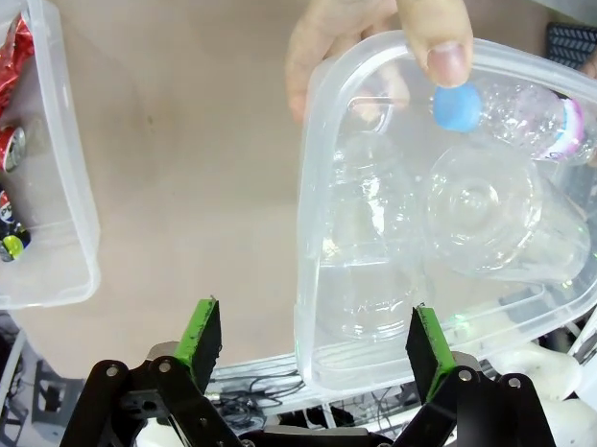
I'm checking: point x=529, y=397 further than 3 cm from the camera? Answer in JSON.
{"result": true}
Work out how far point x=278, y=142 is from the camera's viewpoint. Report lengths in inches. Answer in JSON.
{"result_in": 15.5}
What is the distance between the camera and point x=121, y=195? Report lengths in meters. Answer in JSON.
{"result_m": 0.379}
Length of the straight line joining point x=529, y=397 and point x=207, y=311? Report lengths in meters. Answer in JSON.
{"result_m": 0.118}
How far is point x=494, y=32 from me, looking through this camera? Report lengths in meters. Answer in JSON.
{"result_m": 0.367}
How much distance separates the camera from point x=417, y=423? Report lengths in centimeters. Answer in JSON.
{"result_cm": 7.9}
